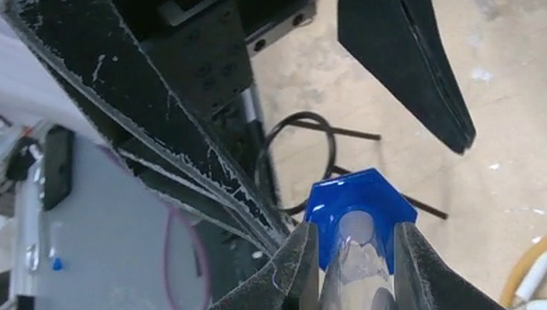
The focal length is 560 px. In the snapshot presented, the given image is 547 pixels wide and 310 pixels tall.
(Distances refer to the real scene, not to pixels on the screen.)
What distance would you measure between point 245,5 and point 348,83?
0.382 m

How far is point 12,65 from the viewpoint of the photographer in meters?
0.504

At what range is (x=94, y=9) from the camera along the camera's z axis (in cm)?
14.3

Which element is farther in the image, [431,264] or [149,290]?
[149,290]

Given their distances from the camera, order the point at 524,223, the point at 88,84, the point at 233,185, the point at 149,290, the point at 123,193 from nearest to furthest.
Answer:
the point at 88,84 < the point at 233,185 < the point at 524,223 < the point at 149,290 < the point at 123,193

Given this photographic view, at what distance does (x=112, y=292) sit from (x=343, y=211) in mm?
598

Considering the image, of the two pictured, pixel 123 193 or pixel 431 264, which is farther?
pixel 123 193

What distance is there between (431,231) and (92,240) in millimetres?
574

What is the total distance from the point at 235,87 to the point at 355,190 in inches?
3.09

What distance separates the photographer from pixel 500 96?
0.448 metres

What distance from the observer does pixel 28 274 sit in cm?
98.1

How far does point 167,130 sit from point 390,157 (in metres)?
0.377

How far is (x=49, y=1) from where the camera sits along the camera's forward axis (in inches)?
5.38

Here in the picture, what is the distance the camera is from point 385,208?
0.835ft

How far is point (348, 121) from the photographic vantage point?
56.7 centimetres

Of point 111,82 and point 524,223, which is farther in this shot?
point 524,223

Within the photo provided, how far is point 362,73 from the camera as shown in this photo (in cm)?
57.4

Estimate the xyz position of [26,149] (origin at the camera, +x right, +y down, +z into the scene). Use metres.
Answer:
(-0.465, -0.008, 1.144)

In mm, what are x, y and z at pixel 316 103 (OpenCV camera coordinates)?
(49, -56, 611)

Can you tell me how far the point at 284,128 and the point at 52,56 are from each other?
49.5 cm

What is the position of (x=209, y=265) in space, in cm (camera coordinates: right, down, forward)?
(-7.0, 12.7, 64.7)

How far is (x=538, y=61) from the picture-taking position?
43.1 cm

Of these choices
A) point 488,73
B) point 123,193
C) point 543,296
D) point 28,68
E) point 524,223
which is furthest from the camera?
point 123,193
